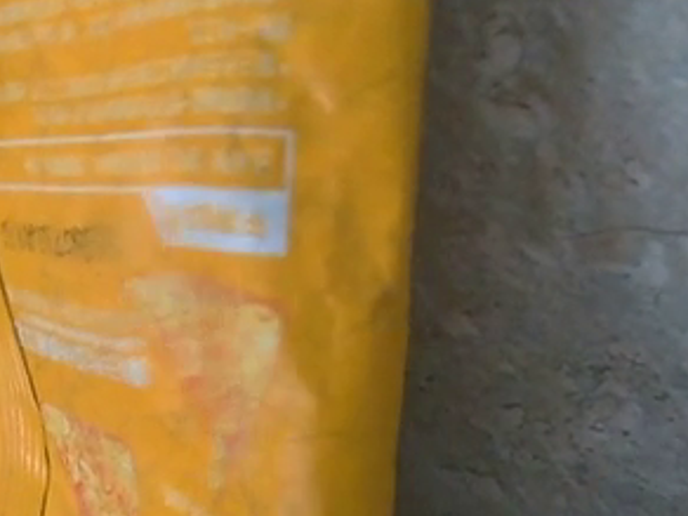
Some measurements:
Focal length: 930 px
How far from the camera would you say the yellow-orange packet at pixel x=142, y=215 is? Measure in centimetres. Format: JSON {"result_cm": 8.3}
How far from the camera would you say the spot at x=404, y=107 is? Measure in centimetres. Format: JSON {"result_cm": 7.2}
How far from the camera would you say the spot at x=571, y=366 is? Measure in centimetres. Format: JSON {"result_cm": 8.8}
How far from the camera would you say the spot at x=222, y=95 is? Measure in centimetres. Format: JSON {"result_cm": 7.5}
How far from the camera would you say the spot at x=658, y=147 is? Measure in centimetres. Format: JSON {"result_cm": 8.2}
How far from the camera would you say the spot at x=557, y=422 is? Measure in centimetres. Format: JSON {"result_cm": 8.9}
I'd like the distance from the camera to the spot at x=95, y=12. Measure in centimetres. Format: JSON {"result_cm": 8.5}
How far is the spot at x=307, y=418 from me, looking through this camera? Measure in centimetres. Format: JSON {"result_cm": 7.4}
